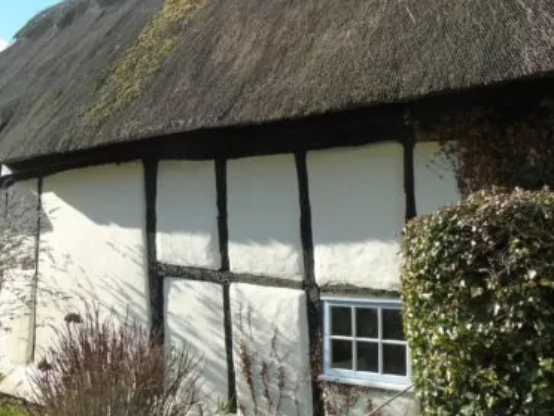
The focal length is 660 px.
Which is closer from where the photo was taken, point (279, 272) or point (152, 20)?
point (279, 272)

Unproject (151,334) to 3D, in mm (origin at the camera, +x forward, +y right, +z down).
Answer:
(6572, -1256, 1262)

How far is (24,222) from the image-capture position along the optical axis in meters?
8.07

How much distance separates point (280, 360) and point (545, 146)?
2700 millimetres

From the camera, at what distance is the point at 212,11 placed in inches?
309

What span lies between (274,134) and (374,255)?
1422 millimetres

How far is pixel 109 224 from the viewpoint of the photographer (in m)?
7.31

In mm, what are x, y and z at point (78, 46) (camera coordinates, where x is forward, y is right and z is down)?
(10312, -3159, -2557)

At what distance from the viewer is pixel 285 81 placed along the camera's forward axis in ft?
18.6

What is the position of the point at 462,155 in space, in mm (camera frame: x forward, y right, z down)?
(5008, 1369, -388)

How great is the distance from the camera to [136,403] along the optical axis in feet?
15.5

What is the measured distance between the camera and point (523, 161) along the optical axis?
4.86m

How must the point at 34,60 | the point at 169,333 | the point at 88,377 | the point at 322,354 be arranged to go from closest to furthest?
the point at 88,377 → the point at 322,354 → the point at 169,333 → the point at 34,60

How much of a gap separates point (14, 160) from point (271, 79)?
3766 millimetres

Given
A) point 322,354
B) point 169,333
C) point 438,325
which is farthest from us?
point 169,333

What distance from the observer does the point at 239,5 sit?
749 cm

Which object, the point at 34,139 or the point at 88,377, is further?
the point at 34,139

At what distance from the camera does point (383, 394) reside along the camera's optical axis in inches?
205

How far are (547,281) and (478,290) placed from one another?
0.35 m

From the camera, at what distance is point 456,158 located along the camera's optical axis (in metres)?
5.03

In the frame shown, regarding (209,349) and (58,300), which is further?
(58,300)

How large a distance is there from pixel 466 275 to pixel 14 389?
6.40 meters

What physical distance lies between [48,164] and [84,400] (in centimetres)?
421
